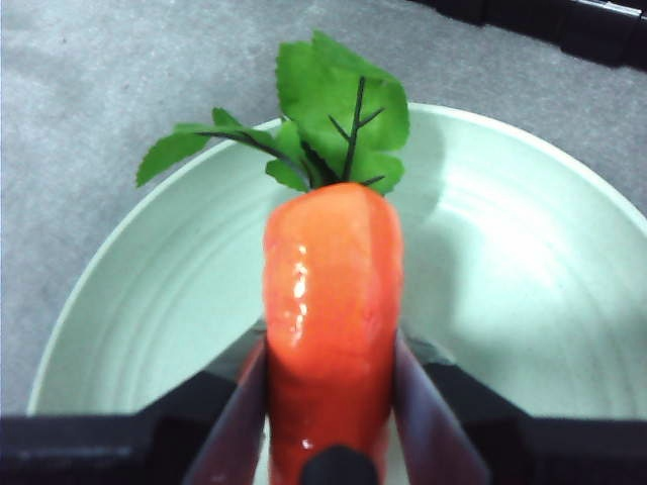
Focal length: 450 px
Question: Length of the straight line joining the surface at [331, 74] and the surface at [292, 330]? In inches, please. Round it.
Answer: 3 inches.

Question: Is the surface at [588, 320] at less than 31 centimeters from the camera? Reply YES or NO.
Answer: YES.

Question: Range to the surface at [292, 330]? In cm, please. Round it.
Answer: 11 centimeters.

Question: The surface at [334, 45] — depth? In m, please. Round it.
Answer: 0.14 meters.

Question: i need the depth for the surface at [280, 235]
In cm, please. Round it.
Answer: 12 centimeters.

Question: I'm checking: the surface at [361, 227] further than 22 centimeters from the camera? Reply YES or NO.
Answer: NO.

